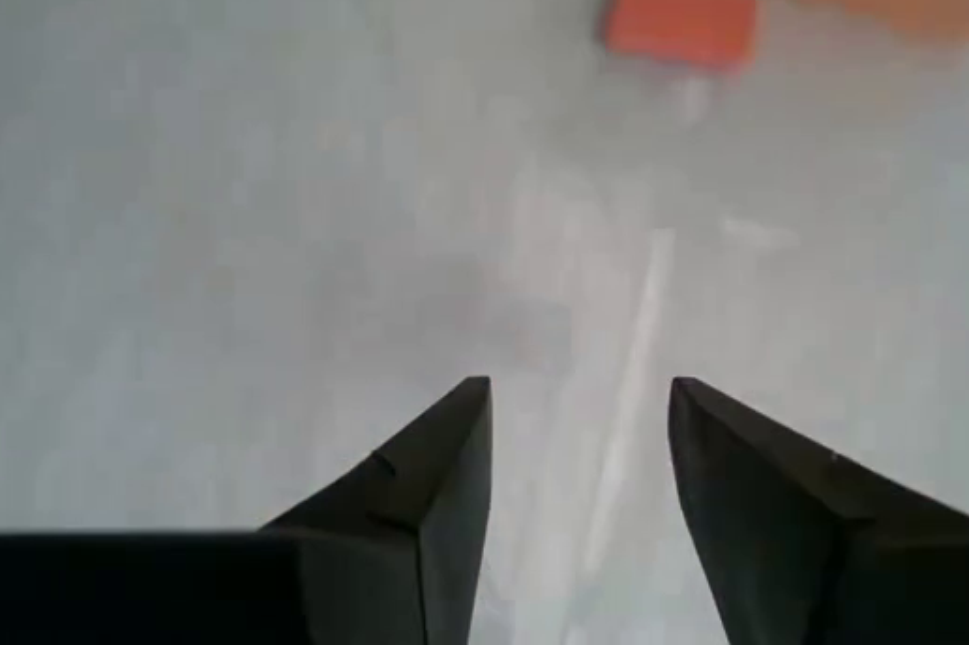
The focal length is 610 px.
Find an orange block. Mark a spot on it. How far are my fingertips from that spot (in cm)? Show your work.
Where the fingertips would meet: at (571, 409), depth ≈ 10.9 cm
Orange block: at (685, 19), depth ≈ 25.0 cm
Forward = object depth − fingertip depth = 25.0 − 10.9 = 14.1 cm
Right of the fingertips ≈ 6.0 cm
Down from the fingertips ≈ -13.6 cm
Straight-line distance = √(forward² + right² + down²) = √(14.1² + 6.0² + (-13.6)²) = 20.5 cm
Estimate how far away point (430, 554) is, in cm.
6.6
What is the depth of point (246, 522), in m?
0.249
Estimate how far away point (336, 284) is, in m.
0.249
